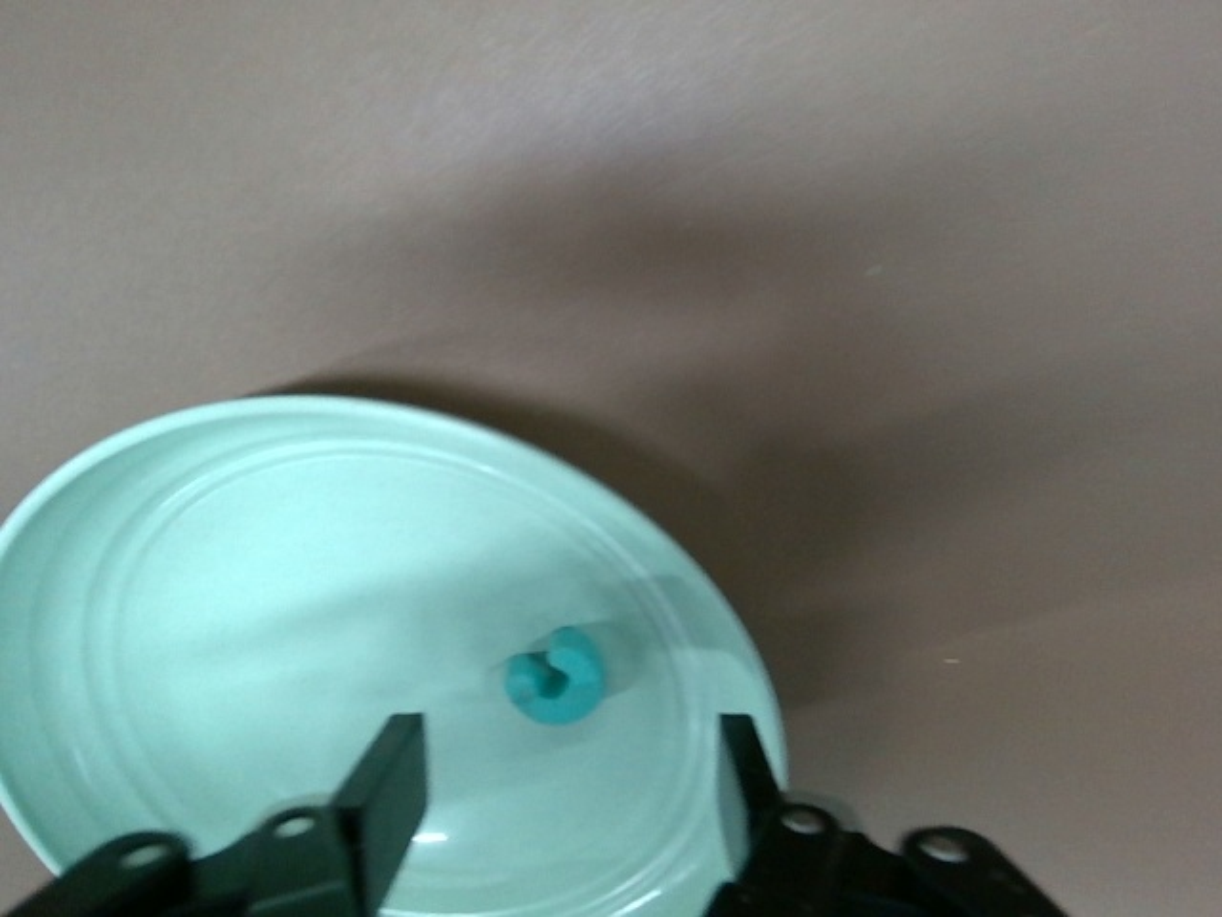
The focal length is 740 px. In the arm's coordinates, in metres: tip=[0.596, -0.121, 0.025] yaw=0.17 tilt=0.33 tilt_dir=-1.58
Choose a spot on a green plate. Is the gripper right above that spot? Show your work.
Green plate: pixel (230, 574)
Where the gripper would land: (578, 697)
Gap right in the picture ≈ -0.084 m
Gap up in the picture ≈ 0.030 m
Picture right, in the arm's axes = (cos(yaw), sin(yaw)) = (cos(0.17), sin(0.17)) = (0.986, 0.169)
Picture up, in the arm's axes = (-sin(yaw), cos(yaw)) = (-0.169, 0.986)
Move = gap right * picture right + gap up * picture up = -0.084 * (0.986, 0.169) + 0.030 * (-0.169, 0.986) = (-0.088, 0.015) m
Goal = tip + move = (0.596, -0.121) + (-0.088, 0.015) = (0.508, -0.106) m
Distance to move = sqrt((-0.088)^2 + 0.015^2) = 0.089 m
Lined up (within 0.02 m)? 0.089 >= 0.02, so no
